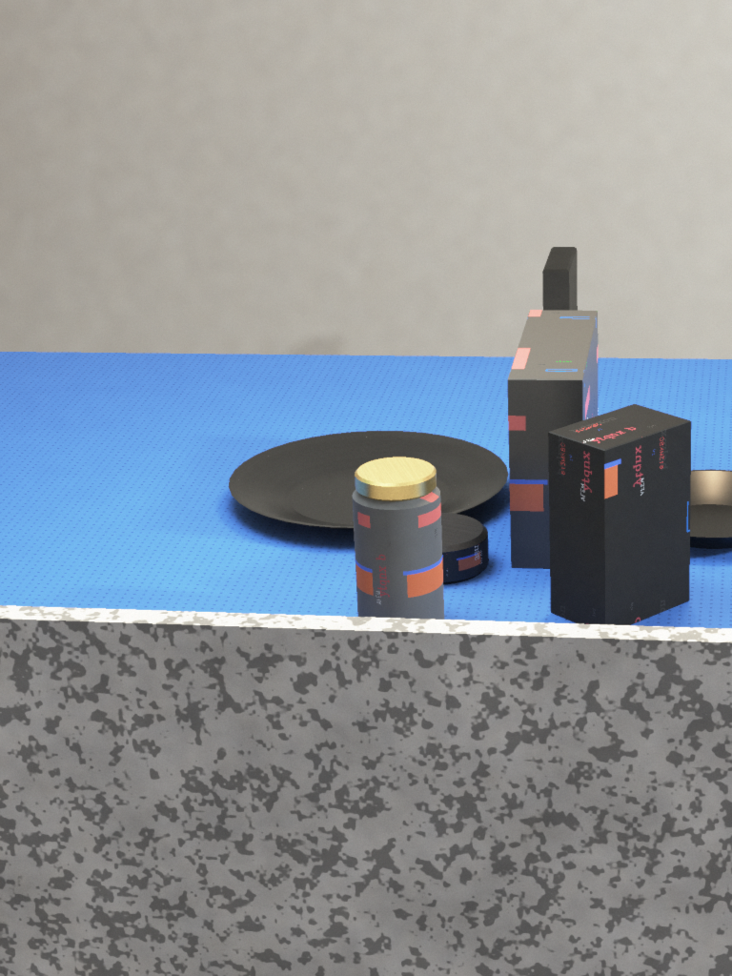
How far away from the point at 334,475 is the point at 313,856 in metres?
0.733

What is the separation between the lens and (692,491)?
6.490 ft

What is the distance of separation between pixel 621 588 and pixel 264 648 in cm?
45.9

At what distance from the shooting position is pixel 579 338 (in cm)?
189.6

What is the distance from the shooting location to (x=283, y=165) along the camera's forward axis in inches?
182.23

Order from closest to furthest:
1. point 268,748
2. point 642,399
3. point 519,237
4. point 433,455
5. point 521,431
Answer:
point 268,748
point 521,431
point 433,455
point 642,399
point 519,237

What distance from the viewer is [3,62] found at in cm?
478.7

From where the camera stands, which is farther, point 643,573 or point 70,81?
point 70,81

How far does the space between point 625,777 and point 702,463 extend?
79.0cm

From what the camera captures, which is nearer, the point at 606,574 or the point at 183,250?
the point at 606,574

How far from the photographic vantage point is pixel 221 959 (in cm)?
142.9

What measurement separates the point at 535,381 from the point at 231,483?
35.3 centimetres

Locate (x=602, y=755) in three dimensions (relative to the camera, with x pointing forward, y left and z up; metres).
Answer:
(1.329, -0.144, -0.162)

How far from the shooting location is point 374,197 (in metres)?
4.579

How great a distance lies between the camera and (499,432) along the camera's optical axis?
86.15 inches

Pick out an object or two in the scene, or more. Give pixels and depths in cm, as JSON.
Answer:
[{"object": "jar", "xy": [398, 539], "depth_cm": 168.8}, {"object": "plate", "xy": [332, 461], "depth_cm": 210.1}]

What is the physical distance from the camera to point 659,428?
1.707m

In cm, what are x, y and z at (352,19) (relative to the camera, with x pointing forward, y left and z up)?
(446.1, 2.8, 95.6)
